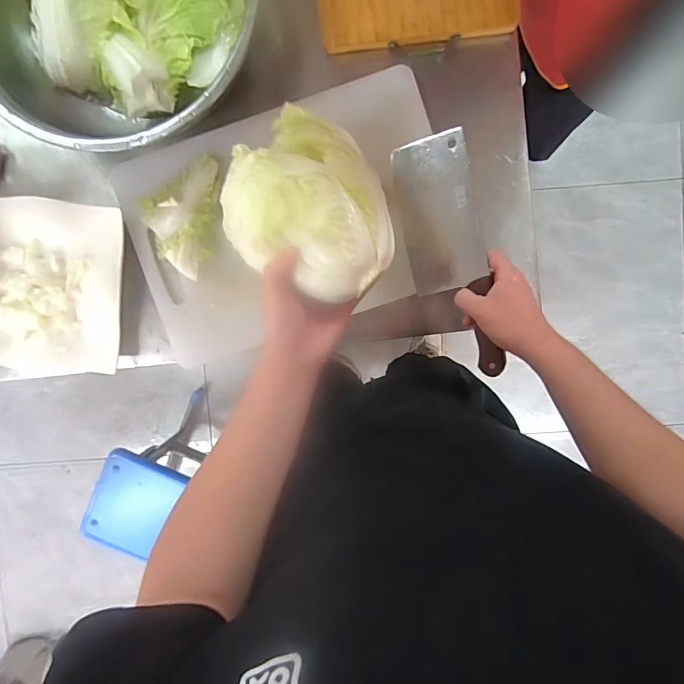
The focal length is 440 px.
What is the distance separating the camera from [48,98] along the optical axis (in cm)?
64.4

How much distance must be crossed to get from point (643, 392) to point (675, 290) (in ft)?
1.186

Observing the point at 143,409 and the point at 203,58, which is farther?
the point at 143,409

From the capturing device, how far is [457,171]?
51.0cm

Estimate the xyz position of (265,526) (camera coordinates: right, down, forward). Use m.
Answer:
(-0.065, 0.163, 0.417)

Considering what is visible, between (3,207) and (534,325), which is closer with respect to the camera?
(534,325)

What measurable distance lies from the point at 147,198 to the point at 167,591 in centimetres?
52.6

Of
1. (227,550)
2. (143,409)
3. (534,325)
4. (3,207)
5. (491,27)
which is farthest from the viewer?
(143,409)

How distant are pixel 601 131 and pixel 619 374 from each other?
829 millimetres

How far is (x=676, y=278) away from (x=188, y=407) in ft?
5.600

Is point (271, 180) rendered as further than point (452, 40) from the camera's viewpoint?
No

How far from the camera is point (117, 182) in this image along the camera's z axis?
0.669 meters

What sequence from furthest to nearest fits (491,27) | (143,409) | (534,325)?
1. (143,409)
2. (491,27)
3. (534,325)

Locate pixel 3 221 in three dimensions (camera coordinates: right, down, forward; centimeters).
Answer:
(-49.2, -18.3, 69.4)

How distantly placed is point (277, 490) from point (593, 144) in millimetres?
1525

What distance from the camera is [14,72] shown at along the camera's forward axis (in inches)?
24.73

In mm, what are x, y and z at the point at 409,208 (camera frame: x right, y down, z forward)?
(91, -177, 557)

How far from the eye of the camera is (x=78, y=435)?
1668mm

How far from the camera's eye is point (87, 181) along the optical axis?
2.262 feet

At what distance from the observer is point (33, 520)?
5.676 ft

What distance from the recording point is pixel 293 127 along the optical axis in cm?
46.6

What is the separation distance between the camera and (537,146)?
3.631ft

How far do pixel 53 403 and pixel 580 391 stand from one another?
1.730 m
